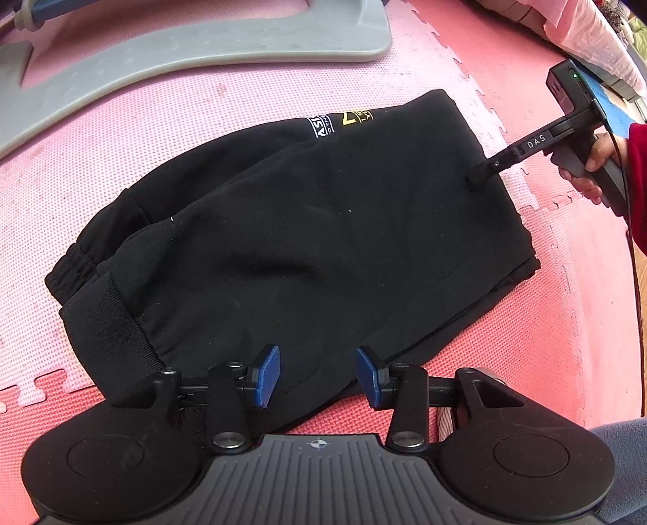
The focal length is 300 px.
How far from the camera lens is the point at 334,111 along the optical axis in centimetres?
30.6

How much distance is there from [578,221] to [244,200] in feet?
1.916

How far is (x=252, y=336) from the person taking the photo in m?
0.187

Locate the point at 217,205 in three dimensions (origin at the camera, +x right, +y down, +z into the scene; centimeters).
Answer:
(-6.6, -5.1, 18.3)

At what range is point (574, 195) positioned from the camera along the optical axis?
0.427 meters

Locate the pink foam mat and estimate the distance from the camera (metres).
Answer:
[169, 133], 0.253 metres

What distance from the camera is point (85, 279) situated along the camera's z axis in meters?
0.163

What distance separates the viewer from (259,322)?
0.191m

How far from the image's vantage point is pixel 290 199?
207mm

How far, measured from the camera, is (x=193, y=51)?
25.5 centimetres

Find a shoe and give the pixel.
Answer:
(445,418)

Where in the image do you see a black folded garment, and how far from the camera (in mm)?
(307,250), 208 mm

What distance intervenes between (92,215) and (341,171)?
231 mm

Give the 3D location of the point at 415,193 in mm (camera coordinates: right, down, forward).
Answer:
(85, -84, 259)

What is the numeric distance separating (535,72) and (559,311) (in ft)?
2.136

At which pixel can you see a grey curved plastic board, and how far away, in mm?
[226,45], 266 mm

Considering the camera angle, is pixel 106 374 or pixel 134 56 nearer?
pixel 106 374

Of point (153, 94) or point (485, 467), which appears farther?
point (153, 94)

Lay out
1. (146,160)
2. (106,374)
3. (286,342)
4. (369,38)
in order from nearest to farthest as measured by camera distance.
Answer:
(106,374)
(286,342)
(146,160)
(369,38)

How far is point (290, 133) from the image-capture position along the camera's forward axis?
9.11 inches

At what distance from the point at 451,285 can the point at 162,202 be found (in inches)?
9.39
